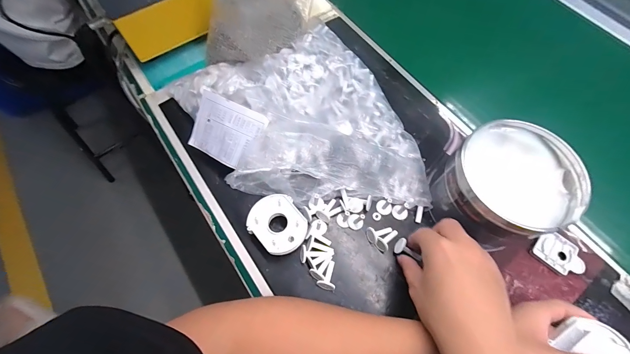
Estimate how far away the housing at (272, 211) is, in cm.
35.2
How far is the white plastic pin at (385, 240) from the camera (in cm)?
35.6
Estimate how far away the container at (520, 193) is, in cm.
34.2
